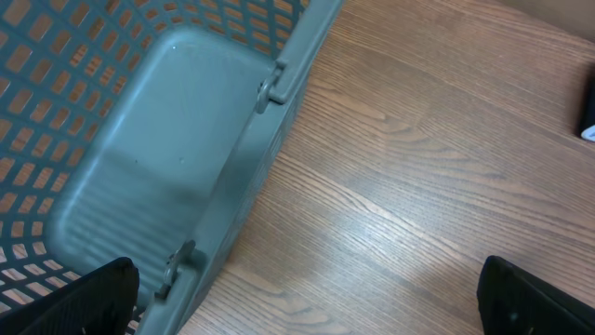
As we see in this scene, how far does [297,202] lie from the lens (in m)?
0.419

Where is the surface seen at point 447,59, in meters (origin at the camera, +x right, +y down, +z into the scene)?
(0.225, -0.165, 0.453)

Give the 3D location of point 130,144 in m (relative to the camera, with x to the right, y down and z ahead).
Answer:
(-0.239, -0.034, 0.428)

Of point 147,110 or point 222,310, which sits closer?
point 222,310

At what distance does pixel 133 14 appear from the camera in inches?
15.00

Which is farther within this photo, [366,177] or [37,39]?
[366,177]

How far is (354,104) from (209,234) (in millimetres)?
346

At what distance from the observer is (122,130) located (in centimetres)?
43.2

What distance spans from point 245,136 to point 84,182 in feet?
1.239

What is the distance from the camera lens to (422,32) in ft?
1.517

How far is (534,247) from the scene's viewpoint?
401 mm

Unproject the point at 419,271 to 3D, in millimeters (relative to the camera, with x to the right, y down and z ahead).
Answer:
(161, 137, 400)

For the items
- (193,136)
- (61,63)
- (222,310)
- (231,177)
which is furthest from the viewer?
(193,136)

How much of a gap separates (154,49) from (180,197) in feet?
0.738

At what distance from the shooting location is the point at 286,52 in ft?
0.505

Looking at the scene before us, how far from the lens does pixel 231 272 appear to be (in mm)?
404

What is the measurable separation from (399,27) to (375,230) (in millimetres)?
311

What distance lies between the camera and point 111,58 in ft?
1.260

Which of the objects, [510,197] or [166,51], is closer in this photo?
[510,197]

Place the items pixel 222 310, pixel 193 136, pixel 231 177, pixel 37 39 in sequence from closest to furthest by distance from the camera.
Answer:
pixel 231 177
pixel 37 39
pixel 222 310
pixel 193 136

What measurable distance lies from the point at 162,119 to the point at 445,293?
0.457 metres

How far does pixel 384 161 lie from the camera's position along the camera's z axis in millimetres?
427

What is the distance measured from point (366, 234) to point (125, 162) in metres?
0.351
